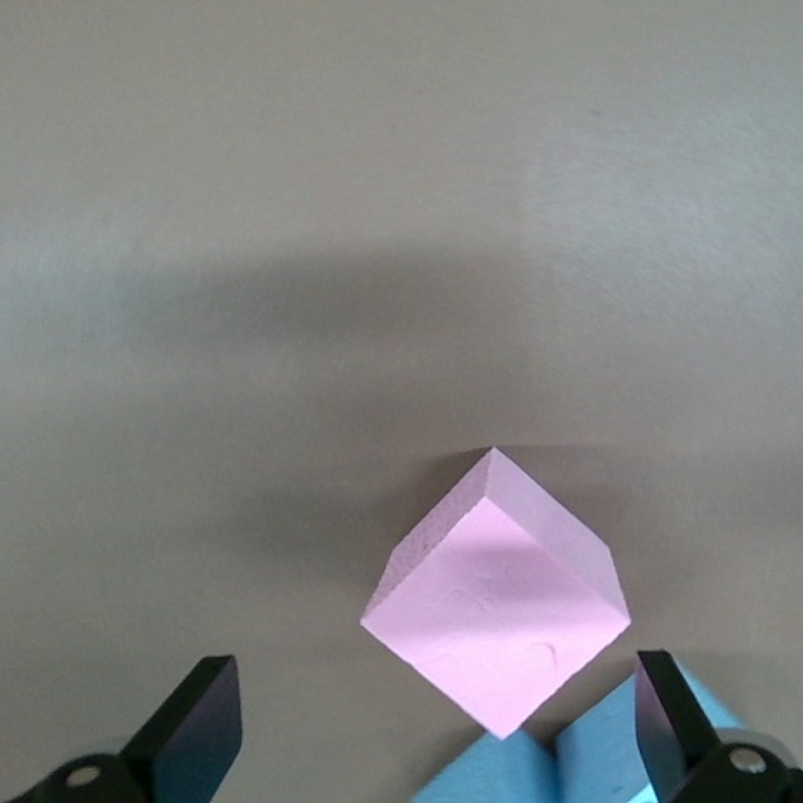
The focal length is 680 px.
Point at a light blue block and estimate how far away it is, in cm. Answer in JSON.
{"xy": [499, 789], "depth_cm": 25.0}
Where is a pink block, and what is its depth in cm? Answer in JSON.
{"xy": [499, 598], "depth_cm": 21.0}
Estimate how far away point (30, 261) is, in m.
0.25
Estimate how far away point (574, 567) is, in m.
0.21
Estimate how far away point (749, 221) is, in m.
0.24
